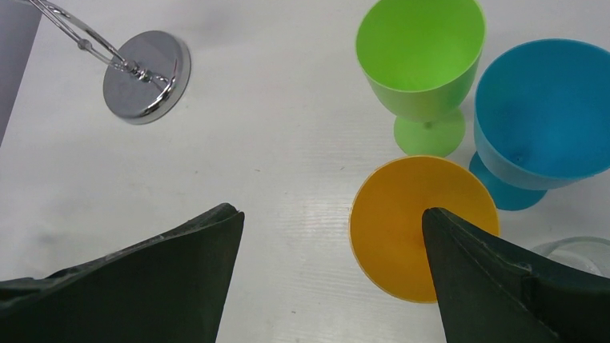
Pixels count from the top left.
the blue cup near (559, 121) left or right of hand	right
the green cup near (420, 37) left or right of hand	right
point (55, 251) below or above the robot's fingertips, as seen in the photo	below
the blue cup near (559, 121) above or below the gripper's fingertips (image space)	above
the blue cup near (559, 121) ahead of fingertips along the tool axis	10.7 centimetres
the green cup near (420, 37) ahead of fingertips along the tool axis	16.9 centimetres
